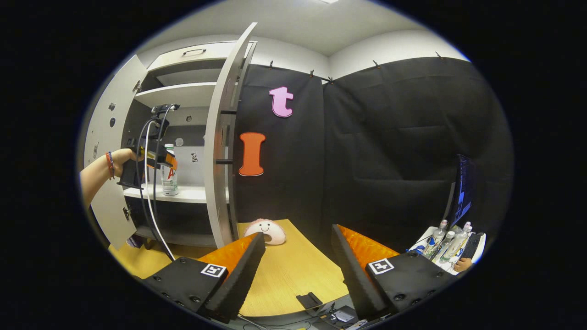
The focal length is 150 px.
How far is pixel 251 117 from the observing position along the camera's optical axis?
3.041ft

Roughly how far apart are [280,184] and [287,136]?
0.40 meters

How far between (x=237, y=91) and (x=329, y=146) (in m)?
0.90

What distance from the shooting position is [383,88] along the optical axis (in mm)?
718

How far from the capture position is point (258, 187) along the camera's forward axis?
0.99 m

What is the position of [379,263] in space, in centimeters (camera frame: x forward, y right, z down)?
(6.0, 5.2, 6.6)

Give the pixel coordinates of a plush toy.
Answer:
(265,231)

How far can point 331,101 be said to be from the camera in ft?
3.74

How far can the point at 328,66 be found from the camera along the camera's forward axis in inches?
66.70

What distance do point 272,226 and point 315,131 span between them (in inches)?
33.50

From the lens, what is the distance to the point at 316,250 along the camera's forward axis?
25.14 inches

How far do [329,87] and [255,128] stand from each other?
0.84 metres

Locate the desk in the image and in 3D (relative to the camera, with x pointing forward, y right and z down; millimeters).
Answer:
(293,271), at (470, -2, 485)

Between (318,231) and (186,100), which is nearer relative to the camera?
(186,100)

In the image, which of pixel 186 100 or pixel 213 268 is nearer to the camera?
pixel 213 268

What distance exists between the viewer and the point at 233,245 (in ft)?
0.35

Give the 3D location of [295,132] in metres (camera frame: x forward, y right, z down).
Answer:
(1.064, 0.008, -0.309)

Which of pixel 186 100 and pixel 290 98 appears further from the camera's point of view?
pixel 290 98

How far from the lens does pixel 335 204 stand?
1.12 metres
